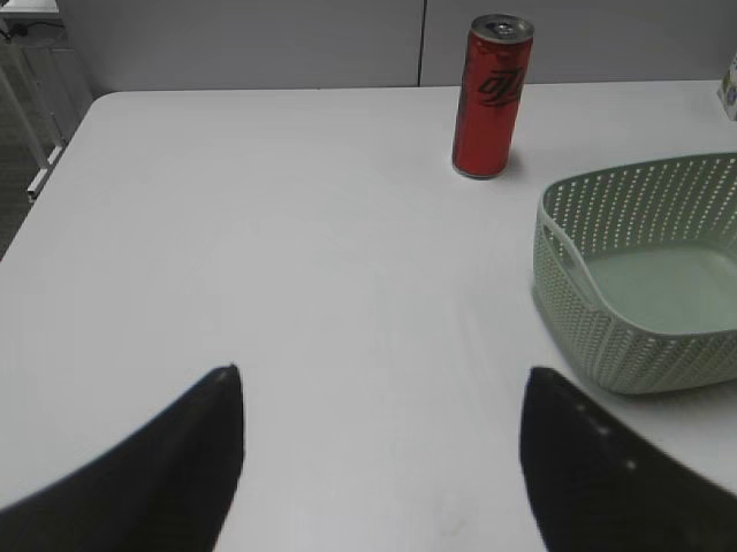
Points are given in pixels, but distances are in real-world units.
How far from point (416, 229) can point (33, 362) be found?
317 millimetres

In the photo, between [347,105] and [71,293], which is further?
[347,105]

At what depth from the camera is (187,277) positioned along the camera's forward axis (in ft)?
1.54

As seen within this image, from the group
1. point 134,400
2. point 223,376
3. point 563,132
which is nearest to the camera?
point 223,376

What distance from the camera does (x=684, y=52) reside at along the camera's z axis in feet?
2.22

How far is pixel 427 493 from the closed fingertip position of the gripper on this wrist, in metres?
0.25

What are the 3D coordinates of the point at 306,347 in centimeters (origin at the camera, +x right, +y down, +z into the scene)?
(-4.8, 6.5, 42.0)

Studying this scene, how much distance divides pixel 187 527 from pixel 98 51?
0.68 metres

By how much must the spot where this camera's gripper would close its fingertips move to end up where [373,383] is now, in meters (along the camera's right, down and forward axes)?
(-0.001, 0.055, 0.279)

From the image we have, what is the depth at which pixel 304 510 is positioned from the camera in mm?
338

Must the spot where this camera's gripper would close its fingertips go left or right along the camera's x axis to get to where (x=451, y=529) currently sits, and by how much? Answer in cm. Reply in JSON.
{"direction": "right", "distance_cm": 4.4}

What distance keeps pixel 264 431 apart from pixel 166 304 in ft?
0.47

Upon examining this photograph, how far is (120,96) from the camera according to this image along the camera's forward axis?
2.189 feet

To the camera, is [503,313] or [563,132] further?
[563,132]

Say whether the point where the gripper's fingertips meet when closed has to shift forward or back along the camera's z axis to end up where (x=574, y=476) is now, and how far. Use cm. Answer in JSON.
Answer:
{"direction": "back", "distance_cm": 2.8}

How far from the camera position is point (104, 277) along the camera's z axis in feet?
1.53

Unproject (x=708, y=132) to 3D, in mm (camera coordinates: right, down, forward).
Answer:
(365, -138, 618)

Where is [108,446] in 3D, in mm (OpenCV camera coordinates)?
(-169, 120, 365)

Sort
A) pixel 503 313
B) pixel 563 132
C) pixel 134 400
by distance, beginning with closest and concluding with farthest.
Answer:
pixel 134 400, pixel 503 313, pixel 563 132

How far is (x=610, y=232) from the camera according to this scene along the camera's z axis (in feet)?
1.49

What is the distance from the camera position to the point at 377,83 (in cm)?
68.5

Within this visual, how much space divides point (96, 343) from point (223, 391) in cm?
36.6

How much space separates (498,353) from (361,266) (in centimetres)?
13.5

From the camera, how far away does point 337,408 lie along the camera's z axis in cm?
38.5

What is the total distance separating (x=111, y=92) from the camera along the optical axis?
67.7cm

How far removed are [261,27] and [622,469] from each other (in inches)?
25.21

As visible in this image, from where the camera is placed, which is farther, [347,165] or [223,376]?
[347,165]
